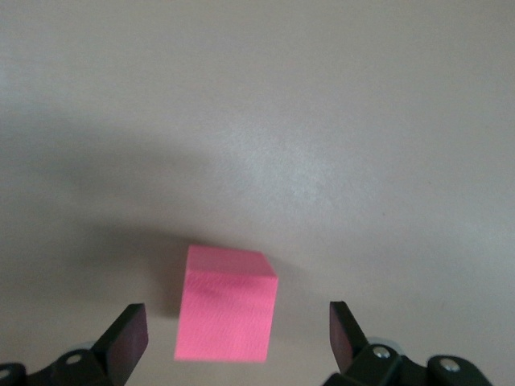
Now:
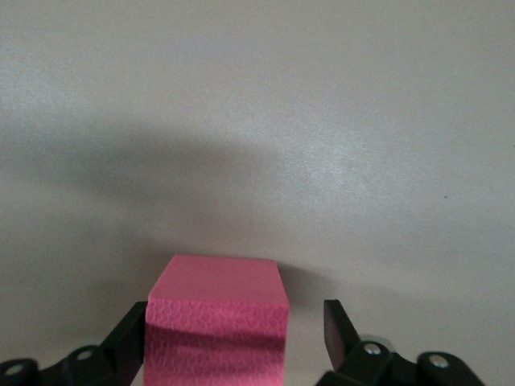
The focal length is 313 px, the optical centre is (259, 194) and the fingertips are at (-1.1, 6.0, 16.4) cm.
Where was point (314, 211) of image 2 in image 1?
[294, 219]
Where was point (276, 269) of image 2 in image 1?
[266, 259]
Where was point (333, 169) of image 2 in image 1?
[309, 189]
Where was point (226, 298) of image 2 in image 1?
[237, 273]
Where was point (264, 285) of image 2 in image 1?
[260, 267]
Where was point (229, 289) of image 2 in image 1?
[237, 268]
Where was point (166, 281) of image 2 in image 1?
[194, 261]
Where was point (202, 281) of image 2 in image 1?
[217, 263]
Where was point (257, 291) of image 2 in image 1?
[257, 270]
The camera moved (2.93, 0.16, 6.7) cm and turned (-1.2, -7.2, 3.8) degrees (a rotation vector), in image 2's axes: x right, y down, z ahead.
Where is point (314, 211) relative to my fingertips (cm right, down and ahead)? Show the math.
Same point in image 1: (294, 219)
Lens distortion: small
Corrected for the turn = (294, 219) rotated by (1.2, 7.2, -3.8) degrees = (336, 209)
Disparity in x = 336 - 314 = 22 px
Pixels from centre = 336 - 259 = 77 px
Depth = (focal length * move right - pixels from centre * move ahead) / disparity = (313 * 2.93 - 77 * 6.7) / 22 = (917.09 - 515.9) / 22 = 401.19 / 22 = 18.2 cm
Right of the camera = (x - centre x) * depth / focal length = (314 - 259) * 18.2 / 313 = 3.2 cm
Down from the camera = (y - centre y) * depth / focal length = (211 - 194) * 18.2 / 313 = 1.0 cm
From the fingertips = (right, down, depth) - fingertips = (3.2, 1.0, 18.2) - (-1.1, 6.0, 16.4) = (4.3, -5.0, 1.8) cm
Between the fingers? no
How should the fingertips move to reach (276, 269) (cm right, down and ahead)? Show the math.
Same point in image 1: (266, 259)
Lens distortion: small
Corrected for the turn = (266, 259) rotated by (1.2, 7.2, -3.8) degrees = (310, 251)
Disparity in x = 310 - 276 = 34 px
Pixels from centre = 310 - 259 = 51 px
Depth = (focal length * move right - pixels from centre * move ahead) / disparity = (313 * 2.93 - 51 * 6.7) / 34 = (917.09 - 341.7) / 34 = 575.39 / 34 = 16.9 cm
Right of the camera = (x - centre x) * depth / focal length = (276 - 259) * 16.9 / 313 = 0.9 cm
Down from the camera = (y - centre y) * depth / focal length = (269 - 194) * 16.9 / 313 = 4.0 cm
From the fingertips = (right, down, depth) - fingertips = (0.9, 4.0, 16.9) - (-1.1, 6.0, 16.4) = (2.0, -2.0, 0.5) cm
Between the fingers? maybe
